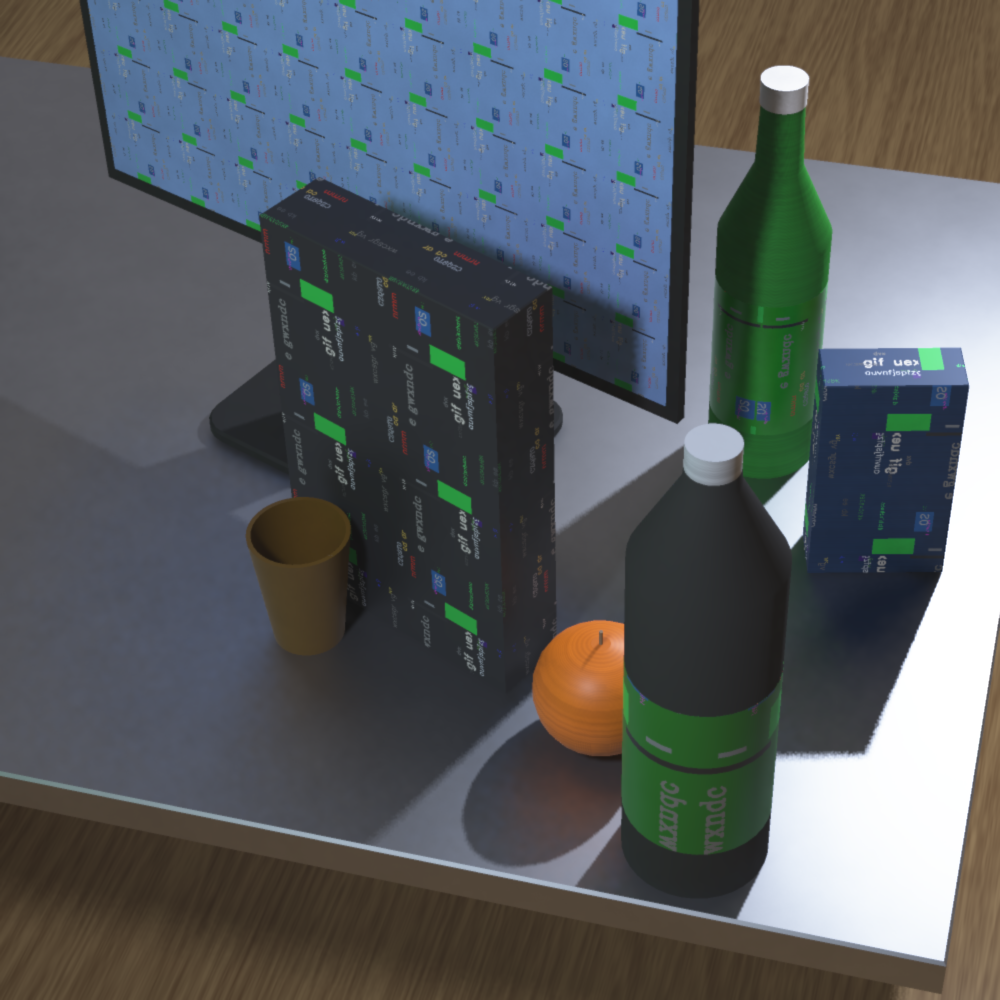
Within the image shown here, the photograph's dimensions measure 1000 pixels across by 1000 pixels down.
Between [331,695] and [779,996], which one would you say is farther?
[779,996]

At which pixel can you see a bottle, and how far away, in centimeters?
(771, 290), 148.3 centimeters

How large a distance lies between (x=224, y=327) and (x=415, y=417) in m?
0.43

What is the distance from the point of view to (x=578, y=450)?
1620 millimetres

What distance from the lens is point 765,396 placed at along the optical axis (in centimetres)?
154.2

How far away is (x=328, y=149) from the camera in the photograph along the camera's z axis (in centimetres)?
150.6

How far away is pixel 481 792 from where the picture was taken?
138.2 centimetres

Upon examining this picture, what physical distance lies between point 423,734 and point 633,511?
9.80 inches

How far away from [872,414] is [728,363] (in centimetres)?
14.4

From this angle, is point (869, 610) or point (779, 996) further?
point (779, 996)

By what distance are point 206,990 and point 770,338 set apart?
2.988 feet

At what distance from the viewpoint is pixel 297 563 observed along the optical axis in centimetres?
148.3

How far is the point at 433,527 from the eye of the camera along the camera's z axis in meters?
1.40

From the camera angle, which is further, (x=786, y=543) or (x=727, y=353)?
(x=727, y=353)

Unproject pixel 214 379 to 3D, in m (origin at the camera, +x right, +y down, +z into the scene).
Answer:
(-0.214, -0.090, 1.692)

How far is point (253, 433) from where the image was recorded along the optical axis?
1.63 meters

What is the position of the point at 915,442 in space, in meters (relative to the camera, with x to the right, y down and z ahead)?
(0.265, -0.037, 1.440)

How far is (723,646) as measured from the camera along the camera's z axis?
1.18 meters
